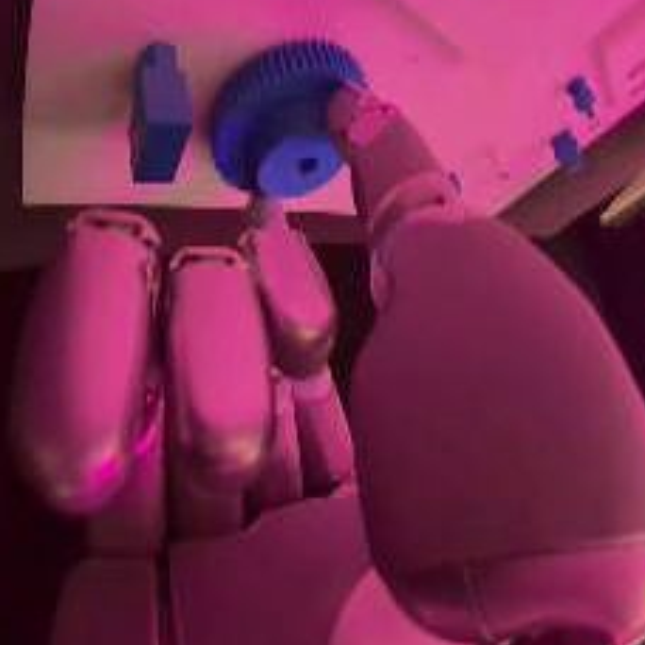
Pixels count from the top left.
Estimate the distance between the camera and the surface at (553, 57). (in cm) 14.6
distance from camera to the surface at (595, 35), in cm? 13.6
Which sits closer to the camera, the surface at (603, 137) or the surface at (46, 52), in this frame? surface at (46, 52)
